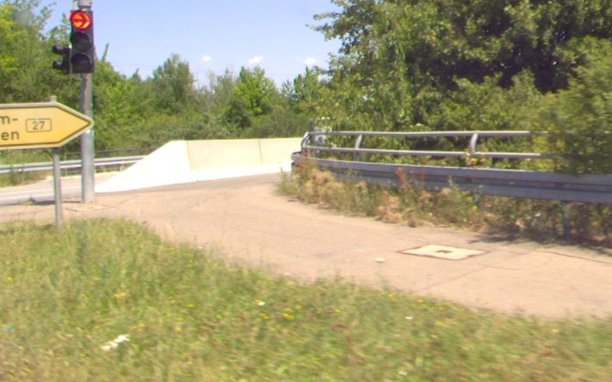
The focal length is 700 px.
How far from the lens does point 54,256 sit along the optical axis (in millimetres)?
6655

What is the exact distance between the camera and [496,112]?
9636 mm

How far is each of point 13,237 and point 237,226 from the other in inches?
94.1

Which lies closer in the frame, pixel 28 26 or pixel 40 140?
pixel 40 140

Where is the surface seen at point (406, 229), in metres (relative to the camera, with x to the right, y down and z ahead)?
(1.19, 0.45, 8.36)

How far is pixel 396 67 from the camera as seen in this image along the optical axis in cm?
1333

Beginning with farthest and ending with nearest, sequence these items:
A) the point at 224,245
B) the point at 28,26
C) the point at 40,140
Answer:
the point at 28,26
the point at 40,140
the point at 224,245

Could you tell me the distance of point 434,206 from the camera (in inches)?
356

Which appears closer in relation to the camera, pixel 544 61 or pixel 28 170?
pixel 544 61

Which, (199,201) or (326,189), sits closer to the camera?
(326,189)

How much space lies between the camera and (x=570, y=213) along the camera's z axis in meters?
7.20

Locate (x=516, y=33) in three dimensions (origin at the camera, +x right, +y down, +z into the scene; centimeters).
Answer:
(340, -245, 1096)

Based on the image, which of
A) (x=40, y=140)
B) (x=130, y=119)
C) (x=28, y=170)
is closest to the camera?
(x=40, y=140)

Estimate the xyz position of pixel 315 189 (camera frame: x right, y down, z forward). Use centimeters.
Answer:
(18, -3, 1133)

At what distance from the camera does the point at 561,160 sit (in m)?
7.04

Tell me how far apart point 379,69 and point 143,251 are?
6898mm

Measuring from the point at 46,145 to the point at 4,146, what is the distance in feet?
1.62

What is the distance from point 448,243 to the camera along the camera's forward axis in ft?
24.8

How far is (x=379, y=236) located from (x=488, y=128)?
2907 millimetres

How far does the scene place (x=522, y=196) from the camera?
775 centimetres

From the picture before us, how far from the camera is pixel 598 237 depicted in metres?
7.53

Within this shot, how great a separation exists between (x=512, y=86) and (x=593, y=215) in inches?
199

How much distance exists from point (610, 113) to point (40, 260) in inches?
223
